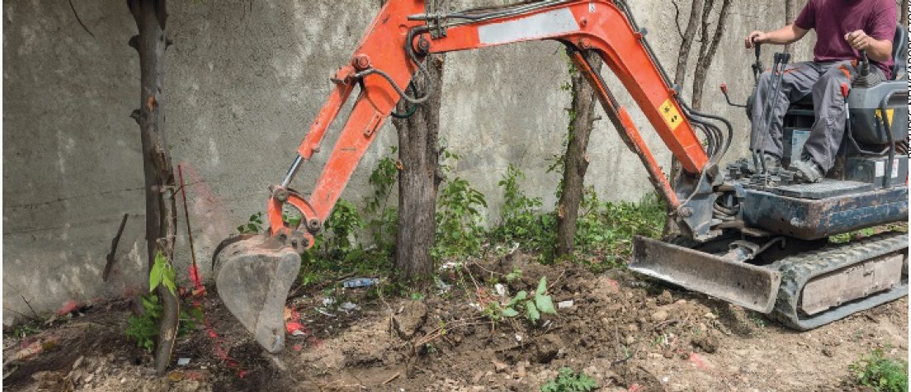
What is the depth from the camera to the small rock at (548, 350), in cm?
470.9
